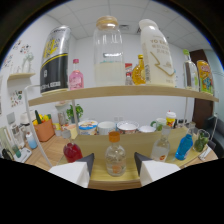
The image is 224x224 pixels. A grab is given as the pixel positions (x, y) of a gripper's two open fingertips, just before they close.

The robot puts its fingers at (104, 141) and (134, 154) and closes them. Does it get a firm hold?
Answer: Yes

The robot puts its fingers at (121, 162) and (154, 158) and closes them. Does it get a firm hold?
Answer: No

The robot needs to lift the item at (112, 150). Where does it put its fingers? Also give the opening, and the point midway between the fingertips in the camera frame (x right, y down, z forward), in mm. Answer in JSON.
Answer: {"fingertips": [[100, 151], [130, 149]], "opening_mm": 49, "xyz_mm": [5, 63, 134]}

